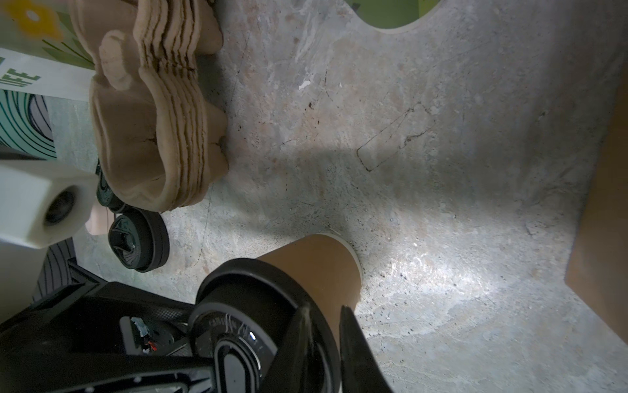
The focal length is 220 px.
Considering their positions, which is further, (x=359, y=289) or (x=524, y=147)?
(x=359, y=289)

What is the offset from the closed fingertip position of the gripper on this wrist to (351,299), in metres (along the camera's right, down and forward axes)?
(0.020, 0.014, 0.049)

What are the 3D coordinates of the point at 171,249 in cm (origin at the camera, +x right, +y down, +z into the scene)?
(-21.1, 7.3, 30.8)

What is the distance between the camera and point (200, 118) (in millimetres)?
172

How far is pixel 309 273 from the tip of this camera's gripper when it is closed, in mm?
31

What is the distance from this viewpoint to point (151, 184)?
189 mm

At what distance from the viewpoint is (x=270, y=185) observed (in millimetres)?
212

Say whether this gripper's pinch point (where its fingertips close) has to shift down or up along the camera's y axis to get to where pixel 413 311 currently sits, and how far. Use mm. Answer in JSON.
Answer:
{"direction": "down", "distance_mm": 34}

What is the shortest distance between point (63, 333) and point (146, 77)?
0.147m

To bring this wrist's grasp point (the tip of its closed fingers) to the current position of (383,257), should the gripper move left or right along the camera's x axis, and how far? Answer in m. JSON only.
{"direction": "right", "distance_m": 0.049}

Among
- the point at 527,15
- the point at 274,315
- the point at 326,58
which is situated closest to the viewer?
the point at 274,315

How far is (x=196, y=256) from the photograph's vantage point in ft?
0.931

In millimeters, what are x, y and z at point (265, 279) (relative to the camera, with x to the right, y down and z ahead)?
(-27, 37, 103)

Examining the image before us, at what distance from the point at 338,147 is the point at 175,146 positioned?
0.119 metres

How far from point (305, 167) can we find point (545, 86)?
157 mm

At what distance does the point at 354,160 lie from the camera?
0.172m

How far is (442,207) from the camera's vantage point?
0.491 ft

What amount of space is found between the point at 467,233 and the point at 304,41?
0.583 ft

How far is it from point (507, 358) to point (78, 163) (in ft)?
2.101

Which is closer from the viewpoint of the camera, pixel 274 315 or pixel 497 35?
pixel 274 315

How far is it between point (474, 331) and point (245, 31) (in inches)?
11.31

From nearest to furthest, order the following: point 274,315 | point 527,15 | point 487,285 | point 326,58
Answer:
point 274,315 → point 527,15 → point 487,285 → point 326,58

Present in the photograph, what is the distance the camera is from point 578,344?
0.423ft

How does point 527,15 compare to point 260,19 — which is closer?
point 527,15

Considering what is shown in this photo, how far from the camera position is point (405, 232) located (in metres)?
0.163

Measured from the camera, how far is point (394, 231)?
166mm

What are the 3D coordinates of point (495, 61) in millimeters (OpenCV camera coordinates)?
(98, -71, 126)
